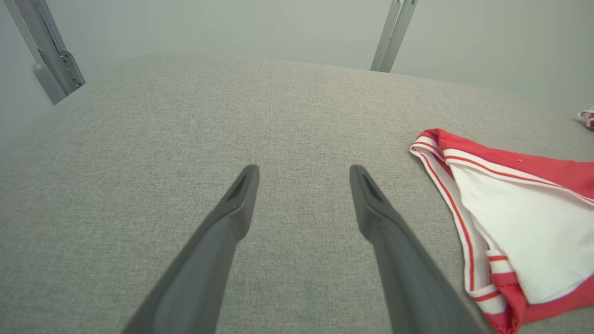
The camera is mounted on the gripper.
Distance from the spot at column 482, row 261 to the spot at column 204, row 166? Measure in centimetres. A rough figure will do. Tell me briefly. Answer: Just about 25 centimetres.
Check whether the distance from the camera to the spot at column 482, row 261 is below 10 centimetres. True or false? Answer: false
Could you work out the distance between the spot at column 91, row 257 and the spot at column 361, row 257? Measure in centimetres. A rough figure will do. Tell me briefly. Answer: Roughly 19 centimetres.
